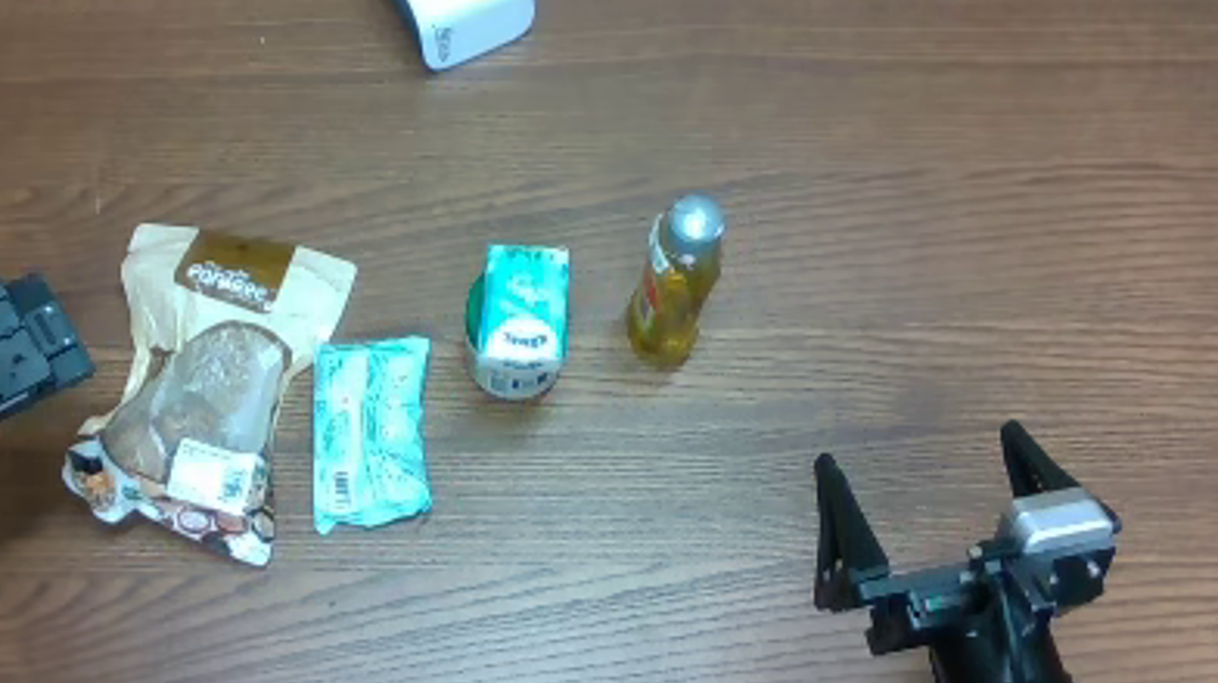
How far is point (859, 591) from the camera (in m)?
0.69
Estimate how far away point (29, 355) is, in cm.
75.5
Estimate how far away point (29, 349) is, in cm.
75.5
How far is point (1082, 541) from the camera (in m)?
0.71
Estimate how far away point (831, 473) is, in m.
0.74
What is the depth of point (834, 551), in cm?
74.6
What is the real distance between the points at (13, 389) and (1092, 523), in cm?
55.3
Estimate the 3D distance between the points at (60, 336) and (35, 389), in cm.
3.7
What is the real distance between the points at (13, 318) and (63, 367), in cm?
3.8
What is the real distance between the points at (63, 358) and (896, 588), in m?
0.45
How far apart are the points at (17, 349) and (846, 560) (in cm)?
44.2
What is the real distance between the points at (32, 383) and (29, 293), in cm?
6.4
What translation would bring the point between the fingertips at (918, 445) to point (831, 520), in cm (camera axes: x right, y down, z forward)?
-4.8, 3.9, -0.7
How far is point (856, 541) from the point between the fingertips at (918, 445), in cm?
8.1
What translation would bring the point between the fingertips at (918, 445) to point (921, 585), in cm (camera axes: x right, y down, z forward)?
-1.9, 6.5, -6.5
